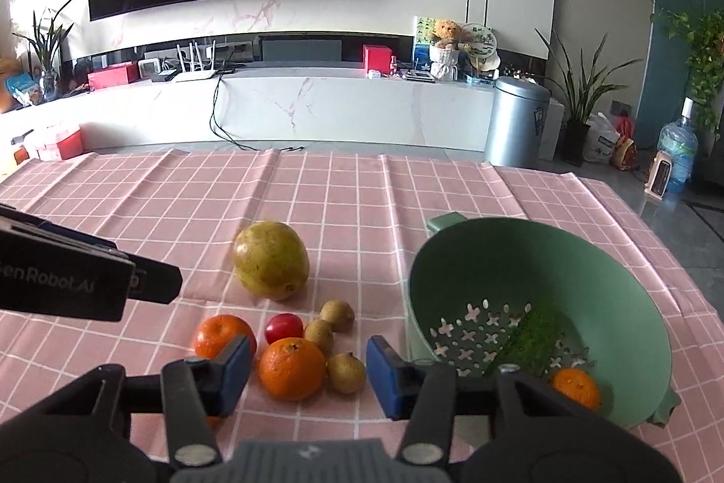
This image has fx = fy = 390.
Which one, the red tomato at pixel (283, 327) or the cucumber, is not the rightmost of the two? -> The red tomato
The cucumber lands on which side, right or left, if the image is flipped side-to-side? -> Left
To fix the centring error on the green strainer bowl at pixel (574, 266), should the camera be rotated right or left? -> Right
